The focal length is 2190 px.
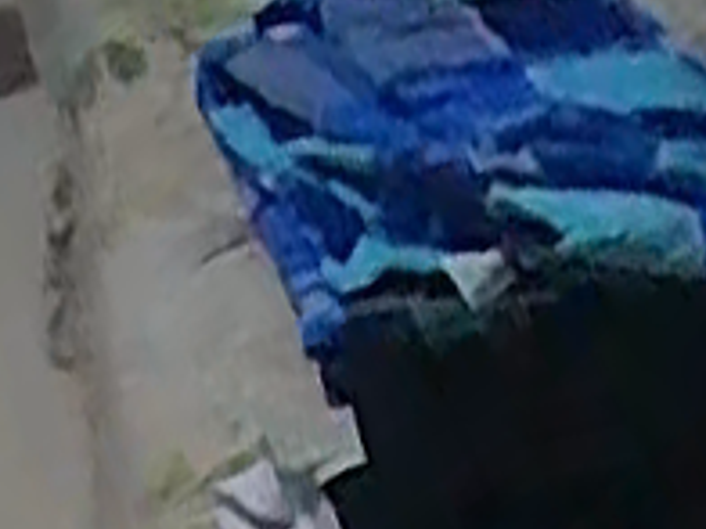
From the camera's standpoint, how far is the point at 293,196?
1230 mm

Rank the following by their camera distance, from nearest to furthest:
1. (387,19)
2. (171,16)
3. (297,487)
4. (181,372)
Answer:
(297,487) → (181,372) → (387,19) → (171,16)

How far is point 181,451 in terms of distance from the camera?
3.703 ft

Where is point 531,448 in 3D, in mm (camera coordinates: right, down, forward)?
(83, 86, 1033)

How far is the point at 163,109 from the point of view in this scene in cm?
155.1

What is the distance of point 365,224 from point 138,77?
42.0 centimetres

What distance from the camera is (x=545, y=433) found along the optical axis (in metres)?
1.039

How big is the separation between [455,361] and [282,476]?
0.119 meters

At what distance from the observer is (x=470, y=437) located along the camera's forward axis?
3.331 feet

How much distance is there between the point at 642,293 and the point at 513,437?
0.112m

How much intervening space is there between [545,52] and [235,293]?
0.249 metres

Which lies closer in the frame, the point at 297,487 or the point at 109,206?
the point at 297,487

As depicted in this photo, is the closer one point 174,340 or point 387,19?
point 174,340

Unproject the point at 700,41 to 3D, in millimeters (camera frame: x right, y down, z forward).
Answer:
(223, -143, 1441)

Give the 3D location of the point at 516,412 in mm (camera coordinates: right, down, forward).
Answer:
(77, 69, 1033)

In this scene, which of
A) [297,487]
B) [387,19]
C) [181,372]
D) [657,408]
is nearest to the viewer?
[297,487]

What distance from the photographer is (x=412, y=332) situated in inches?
42.13

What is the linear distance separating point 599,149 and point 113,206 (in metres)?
0.433

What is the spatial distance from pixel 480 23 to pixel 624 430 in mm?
374

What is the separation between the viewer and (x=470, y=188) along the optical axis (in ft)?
3.852

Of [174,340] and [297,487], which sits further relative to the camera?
[174,340]

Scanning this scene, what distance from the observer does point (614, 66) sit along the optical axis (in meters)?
1.385

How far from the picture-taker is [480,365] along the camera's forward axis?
1.042 metres
